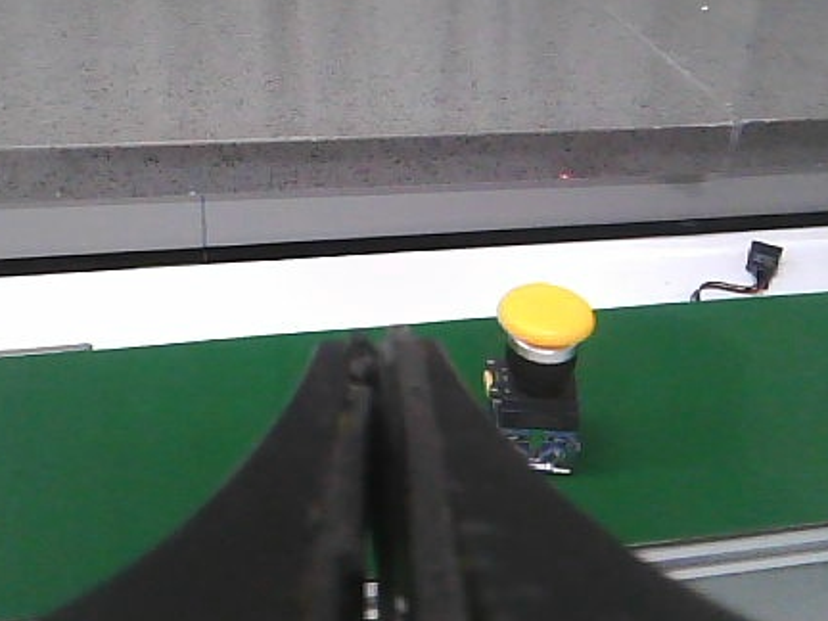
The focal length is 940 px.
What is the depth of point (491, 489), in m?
0.077
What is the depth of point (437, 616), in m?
0.068
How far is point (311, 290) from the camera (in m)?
0.624
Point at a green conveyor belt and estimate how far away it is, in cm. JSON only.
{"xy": [754, 414], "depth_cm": 42.9}
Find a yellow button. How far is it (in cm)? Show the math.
Pixel: (541, 315)
Edges: (499, 315), (593, 315)
Size in the image = 593 - 499 = 94 px
Actual size ≈ 3.8 cm
Depth = focal length × actual size / size in the image = 940 × 3.8 / 94 = 38.0 cm
